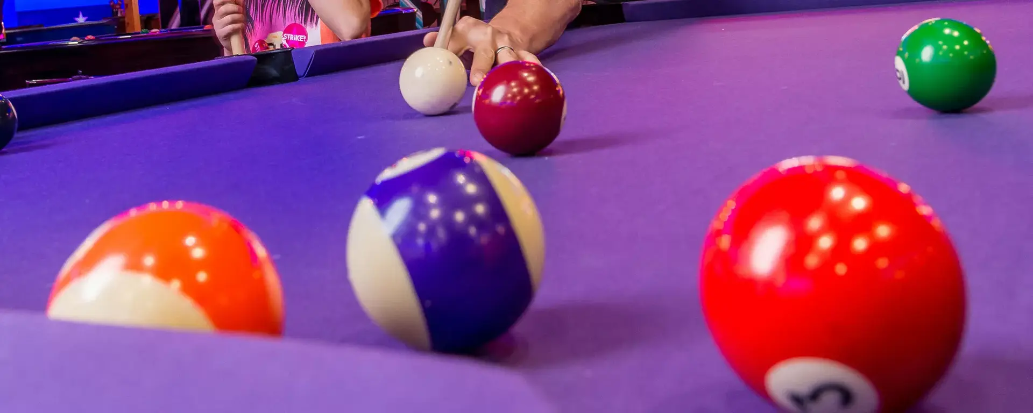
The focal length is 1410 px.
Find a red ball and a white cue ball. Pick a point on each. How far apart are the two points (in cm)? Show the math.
Red ball: at (519, 107), depth ~ 89.0 cm
White cue ball: at (432, 80), depth ~ 110.6 cm
Offset in the image plane ~ 7.7 cm
Depth offset = 110.6 - 89.0 = 21.6 cm
Straight-line distance = sqrt(offset in the image plane**2 + depth offset**2) = sqrt(7.7**2 + 21.6**2) = 22.9 cm
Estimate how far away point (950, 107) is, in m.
0.976
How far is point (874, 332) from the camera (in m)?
0.546
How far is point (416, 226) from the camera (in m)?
0.616
